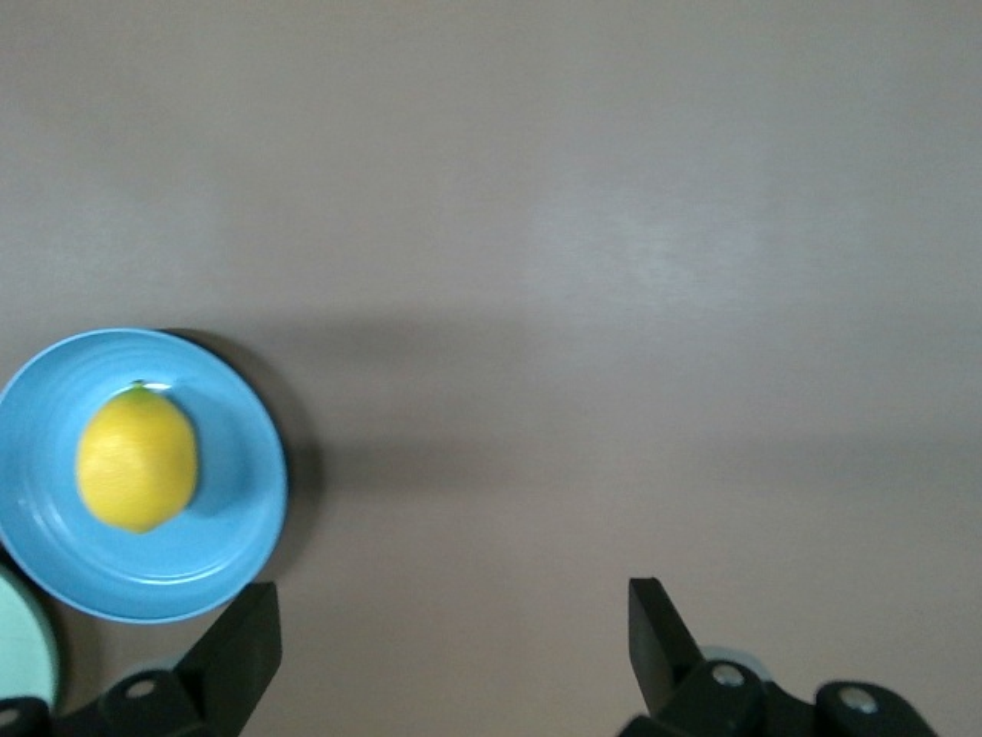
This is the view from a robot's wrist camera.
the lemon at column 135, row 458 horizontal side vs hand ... left
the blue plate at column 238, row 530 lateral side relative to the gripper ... left
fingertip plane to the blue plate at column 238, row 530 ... 227 millimeters
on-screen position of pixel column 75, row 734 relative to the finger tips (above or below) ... below
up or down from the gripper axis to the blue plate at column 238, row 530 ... down
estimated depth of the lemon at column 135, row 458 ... 340 millimeters
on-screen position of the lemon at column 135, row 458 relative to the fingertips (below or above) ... above
